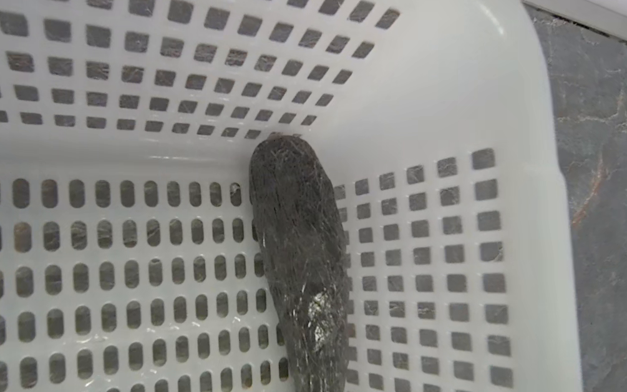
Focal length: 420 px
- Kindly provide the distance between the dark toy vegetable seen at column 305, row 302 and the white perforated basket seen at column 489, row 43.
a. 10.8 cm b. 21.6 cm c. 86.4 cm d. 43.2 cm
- a
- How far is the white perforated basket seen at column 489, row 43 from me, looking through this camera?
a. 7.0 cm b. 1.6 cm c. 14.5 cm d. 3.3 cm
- c
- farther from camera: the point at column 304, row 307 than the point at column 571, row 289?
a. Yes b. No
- a
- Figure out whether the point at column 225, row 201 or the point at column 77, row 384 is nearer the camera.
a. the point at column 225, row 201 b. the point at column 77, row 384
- b
